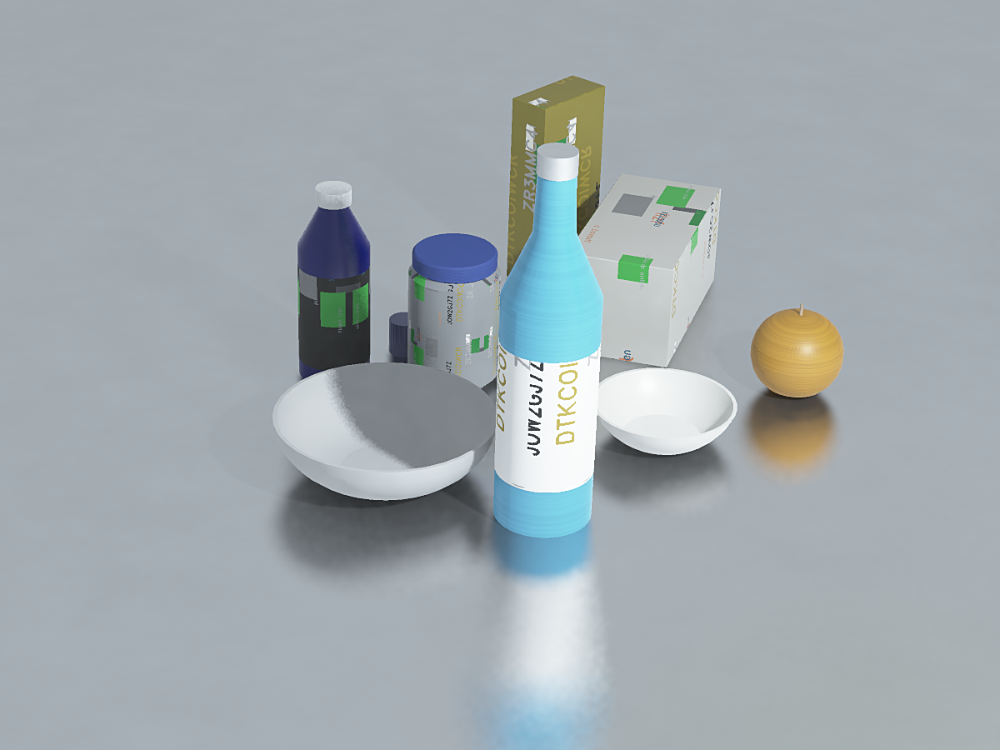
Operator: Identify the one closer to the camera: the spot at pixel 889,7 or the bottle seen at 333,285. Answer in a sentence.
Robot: Of the spot at pixel 889,7 and the bottle seen at 333,285, the camera is closer to the bottle seen at 333,285.
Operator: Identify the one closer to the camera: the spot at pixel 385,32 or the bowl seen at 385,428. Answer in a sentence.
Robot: Of the spot at pixel 385,32 and the bowl seen at 385,428, the camera is closer to the bowl seen at 385,428.
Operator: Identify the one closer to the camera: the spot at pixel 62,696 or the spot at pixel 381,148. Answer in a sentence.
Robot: Of the spot at pixel 62,696 and the spot at pixel 381,148, the camera is closer to the spot at pixel 62,696.
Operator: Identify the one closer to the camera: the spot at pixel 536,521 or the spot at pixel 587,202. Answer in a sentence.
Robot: Of the spot at pixel 536,521 and the spot at pixel 587,202, the camera is closer to the spot at pixel 536,521.
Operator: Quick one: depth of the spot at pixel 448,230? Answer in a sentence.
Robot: The spot at pixel 448,230 lies at roughly 2.20 m from the camera.
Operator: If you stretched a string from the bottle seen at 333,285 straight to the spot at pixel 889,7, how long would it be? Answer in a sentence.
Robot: Taking depth into account, the bottle seen at 333,285 and the spot at pixel 889,7 are 1.21 m apart.
